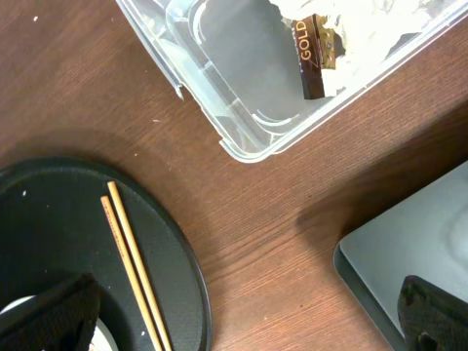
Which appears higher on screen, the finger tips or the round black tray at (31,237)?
the round black tray at (31,237)
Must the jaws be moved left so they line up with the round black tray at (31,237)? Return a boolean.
true
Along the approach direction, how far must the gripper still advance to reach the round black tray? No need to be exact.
around 0.25 m
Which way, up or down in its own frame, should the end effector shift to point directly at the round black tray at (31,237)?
down
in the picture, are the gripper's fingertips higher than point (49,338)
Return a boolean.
true
